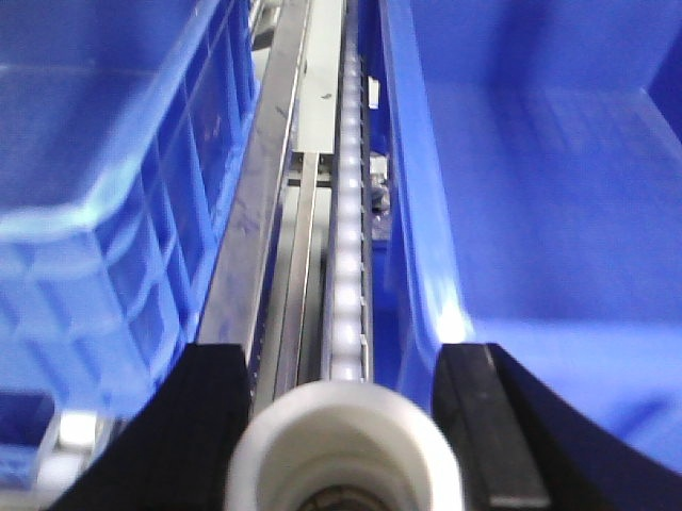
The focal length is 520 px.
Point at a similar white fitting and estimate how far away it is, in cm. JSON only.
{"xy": [346, 447], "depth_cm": 9.4}
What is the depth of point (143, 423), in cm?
8.1
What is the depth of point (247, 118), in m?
0.553
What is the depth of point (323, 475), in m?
0.095
